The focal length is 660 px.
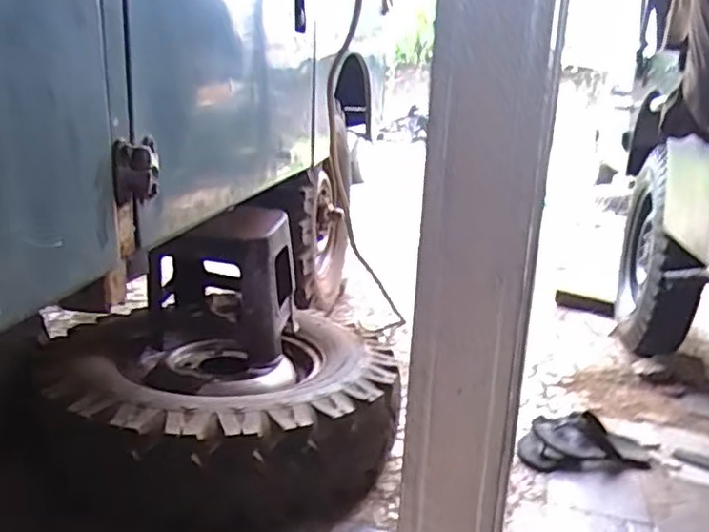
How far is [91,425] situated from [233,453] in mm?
240

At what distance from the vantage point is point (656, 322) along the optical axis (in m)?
2.037

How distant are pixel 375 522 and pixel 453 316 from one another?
88.0 cm

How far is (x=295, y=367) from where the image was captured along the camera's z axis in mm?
1542

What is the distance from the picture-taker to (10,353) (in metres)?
1.299

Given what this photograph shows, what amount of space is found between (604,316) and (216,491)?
5.951ft

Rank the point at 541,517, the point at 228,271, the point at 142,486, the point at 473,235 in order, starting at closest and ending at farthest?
the point at 473,235 → the point at 142,486 → the point at 541,517 → the point at 228,271

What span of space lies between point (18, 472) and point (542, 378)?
4.708 ft

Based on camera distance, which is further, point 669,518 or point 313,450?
point 669,518

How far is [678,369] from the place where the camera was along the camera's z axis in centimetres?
209.9

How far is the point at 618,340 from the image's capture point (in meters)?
2.354

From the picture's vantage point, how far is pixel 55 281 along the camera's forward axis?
1.884 feet

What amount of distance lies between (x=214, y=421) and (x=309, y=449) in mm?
171

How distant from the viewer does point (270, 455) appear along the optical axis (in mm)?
1123

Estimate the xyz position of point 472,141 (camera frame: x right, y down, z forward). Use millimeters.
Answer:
(78, -83, 436)

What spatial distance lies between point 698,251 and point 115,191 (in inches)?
51.92

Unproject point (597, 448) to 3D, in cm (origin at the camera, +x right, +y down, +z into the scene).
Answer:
(55.8, 42.0, 151.1)

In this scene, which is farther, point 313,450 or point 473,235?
point 313,450

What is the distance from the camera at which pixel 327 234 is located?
2.255 m

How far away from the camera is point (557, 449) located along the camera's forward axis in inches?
59.33

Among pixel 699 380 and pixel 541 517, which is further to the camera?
pixel 699 380

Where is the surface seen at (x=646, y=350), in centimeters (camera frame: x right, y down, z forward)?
(95.7, 27.6, 215.2)

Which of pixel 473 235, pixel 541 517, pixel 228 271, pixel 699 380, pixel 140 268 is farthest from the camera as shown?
pixel 699 380
